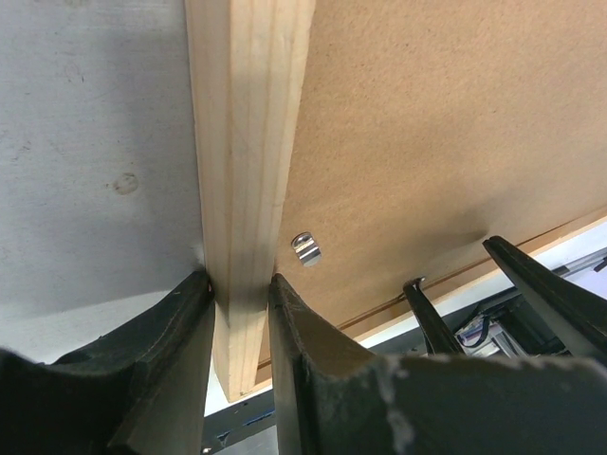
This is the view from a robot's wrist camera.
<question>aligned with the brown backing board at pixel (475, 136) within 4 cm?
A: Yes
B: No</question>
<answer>B</answer>
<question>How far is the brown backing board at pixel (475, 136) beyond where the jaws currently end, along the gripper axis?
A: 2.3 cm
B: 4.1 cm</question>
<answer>B</answer>
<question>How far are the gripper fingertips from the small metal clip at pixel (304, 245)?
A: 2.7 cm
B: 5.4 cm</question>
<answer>A</answer>
